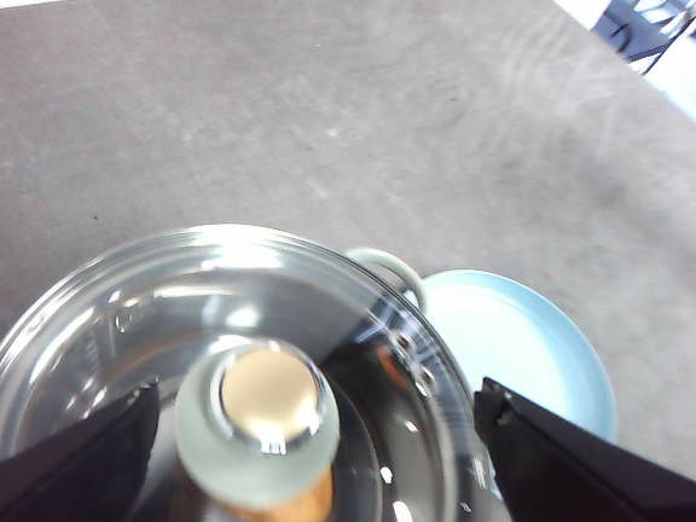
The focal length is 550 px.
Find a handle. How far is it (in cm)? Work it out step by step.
Pixel: (383, 259)
Edges: (361, 247), (425, 296)
Size in pixels = sqrt((425 - 361)^2 + (296 - 247)^2) = 81 px
Real size ≈ 5.4 cm
Distance from the camera = focal length * real size / size in pixels = 550 * 5.4 / 81 = 36.7 cm
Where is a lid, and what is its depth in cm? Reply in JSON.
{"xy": [315, 450], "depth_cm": 22.6}
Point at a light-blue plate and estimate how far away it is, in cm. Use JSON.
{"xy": [506, 334], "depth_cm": 50.4}
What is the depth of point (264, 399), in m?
0.216
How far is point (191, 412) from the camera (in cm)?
23.1
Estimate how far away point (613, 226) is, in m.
0.628
